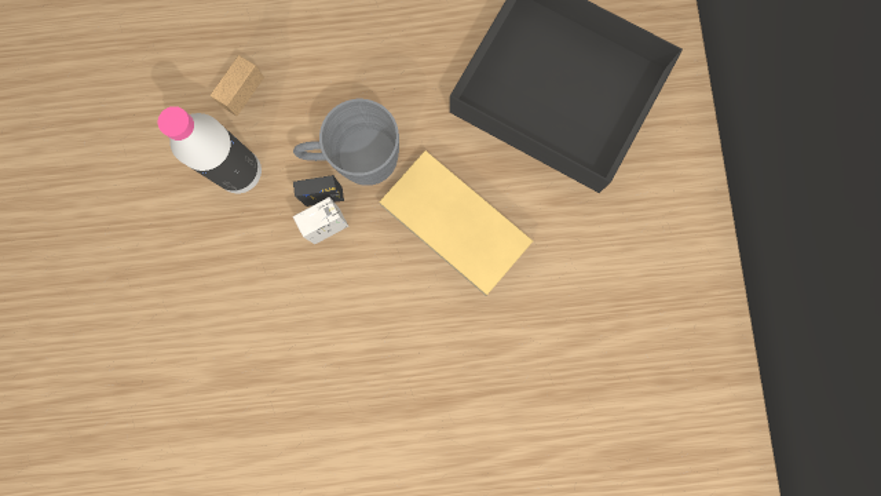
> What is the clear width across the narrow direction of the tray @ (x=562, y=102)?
183 mm
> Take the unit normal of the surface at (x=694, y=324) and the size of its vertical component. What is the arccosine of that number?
0 deg
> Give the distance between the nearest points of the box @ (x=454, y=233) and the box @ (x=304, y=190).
47 mm
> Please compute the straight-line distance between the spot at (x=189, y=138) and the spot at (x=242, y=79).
172 mm
